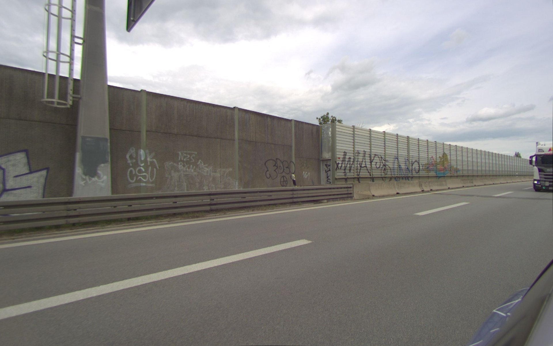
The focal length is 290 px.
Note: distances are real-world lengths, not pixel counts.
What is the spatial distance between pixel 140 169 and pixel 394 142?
1789 centimetres

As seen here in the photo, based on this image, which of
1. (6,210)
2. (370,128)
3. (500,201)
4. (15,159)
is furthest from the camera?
(370,128)

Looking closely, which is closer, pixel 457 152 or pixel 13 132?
pixel 13 132

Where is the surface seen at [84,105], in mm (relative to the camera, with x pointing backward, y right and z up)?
(-8396, -5522, 1816)

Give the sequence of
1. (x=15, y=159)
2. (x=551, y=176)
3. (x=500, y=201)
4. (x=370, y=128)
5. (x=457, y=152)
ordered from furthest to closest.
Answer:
1. (x=457, y=152)
2. (x=551, y=176)
3. (x=370, y=128)
4. (x=500, y=201)
5. (x=15, y=159)

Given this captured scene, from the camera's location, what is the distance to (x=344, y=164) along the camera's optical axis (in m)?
17.0

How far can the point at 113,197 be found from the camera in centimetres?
780

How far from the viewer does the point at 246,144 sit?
1322 cm

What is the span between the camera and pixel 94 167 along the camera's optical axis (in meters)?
8.49

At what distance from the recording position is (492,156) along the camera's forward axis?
40.4m

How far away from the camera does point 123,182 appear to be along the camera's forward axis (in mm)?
9676

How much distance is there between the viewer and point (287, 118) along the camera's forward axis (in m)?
15.3

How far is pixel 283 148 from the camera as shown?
15.1 m

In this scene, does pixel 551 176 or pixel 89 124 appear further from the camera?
pixel 551 176

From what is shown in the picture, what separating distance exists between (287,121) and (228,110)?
3.84 meters

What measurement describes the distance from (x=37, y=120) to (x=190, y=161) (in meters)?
4.76

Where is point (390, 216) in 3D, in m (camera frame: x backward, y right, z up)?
(-9.33, 3.83, -1.48)

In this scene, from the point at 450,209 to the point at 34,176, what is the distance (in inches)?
555

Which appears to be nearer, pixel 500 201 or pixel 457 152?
pixel 500 201

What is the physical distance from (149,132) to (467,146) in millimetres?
35225

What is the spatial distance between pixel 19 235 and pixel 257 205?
22.8ft

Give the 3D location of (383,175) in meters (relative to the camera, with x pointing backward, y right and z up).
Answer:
(-19.89, 7.67, -0.38)

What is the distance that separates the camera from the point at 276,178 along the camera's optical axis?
14.5m
